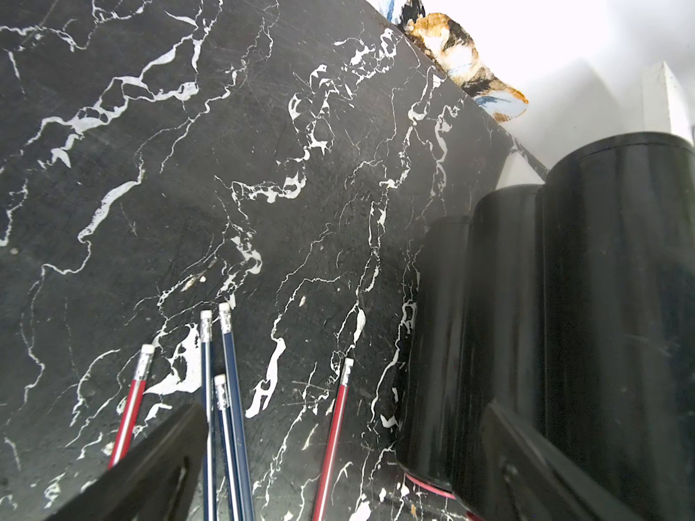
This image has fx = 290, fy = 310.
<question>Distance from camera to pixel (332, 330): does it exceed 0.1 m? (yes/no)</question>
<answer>yes</answer>
